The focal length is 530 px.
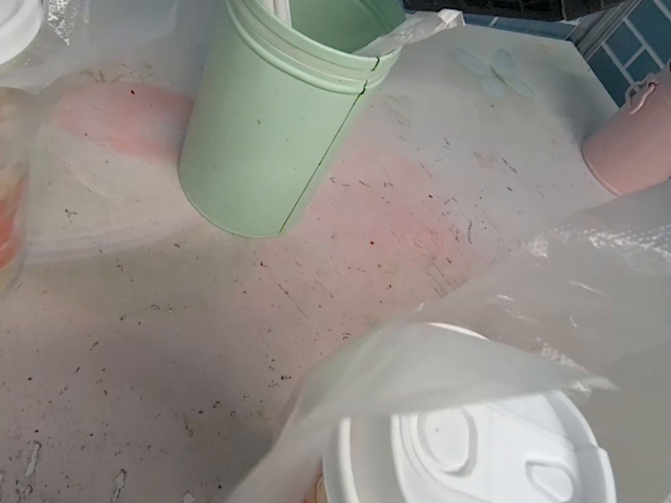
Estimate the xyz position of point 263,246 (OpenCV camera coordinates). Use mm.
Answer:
(-55, -2, 389)

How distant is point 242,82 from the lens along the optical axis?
0.302 meters

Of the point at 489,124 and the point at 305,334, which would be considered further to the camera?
the point at 489,124

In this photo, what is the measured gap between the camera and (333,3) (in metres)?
0.320

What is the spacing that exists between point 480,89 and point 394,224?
0.872ft

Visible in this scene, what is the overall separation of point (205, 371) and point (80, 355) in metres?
0.073

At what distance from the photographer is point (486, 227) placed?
513 millimetres

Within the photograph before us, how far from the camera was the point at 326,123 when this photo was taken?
31.7 centimetres

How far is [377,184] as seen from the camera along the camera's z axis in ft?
1.567

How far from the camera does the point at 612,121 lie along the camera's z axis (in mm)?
634

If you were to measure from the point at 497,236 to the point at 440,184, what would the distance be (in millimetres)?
70

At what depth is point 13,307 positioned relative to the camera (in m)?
0.290

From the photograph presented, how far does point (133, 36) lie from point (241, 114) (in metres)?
0.132

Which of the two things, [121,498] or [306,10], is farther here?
[306,10]

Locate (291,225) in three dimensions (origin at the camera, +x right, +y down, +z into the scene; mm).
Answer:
(-35, -17, 400)

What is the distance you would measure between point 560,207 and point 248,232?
0.364 meters

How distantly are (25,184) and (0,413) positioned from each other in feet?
0.373

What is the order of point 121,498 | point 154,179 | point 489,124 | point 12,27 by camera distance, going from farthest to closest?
point 489,124, point 154,179, point 121,498, point 12,27

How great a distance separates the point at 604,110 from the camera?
75.3 centimetres

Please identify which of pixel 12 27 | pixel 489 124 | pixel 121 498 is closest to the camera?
pixel 12 27

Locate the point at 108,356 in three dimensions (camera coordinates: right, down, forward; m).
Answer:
(-0.134, 0.058, 0.301)

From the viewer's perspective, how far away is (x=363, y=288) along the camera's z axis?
41.0 centimetres

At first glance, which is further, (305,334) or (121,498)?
(305,334)
